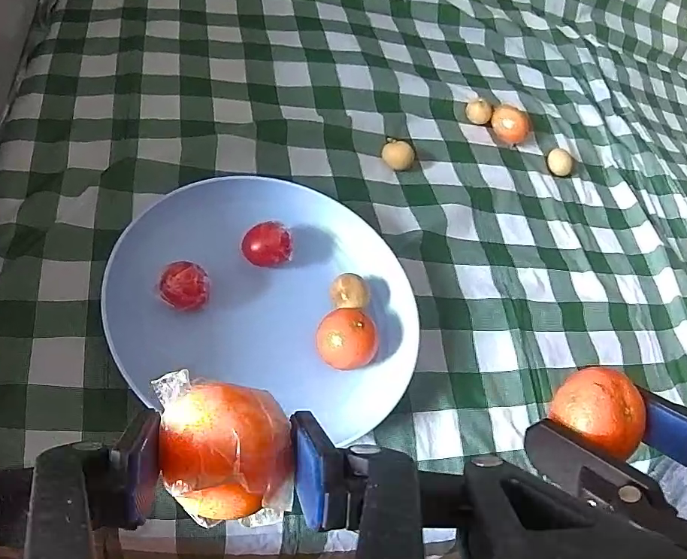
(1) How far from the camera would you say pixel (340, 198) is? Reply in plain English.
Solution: The z-distance from the camera to pixel (340, 198) is 0.428 meters.
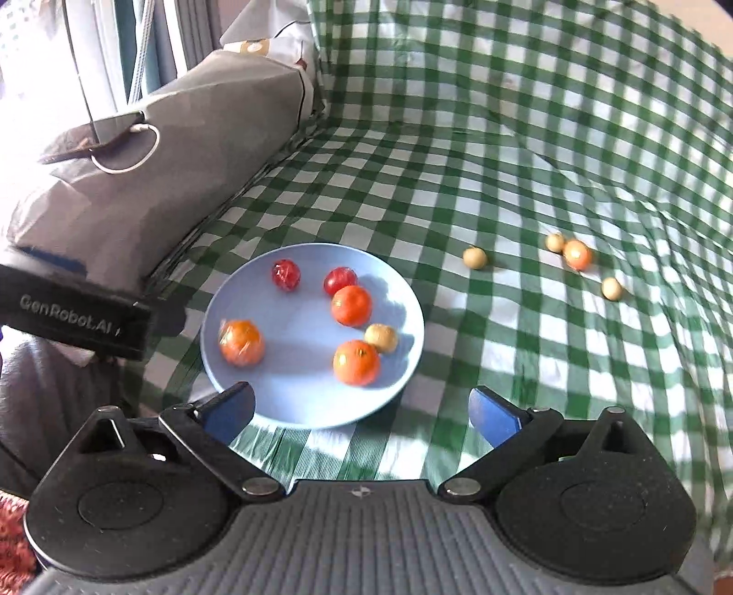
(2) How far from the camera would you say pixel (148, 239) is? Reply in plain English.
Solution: The z-distance from the camera to pixel (148, 239) is 0.301 meters.
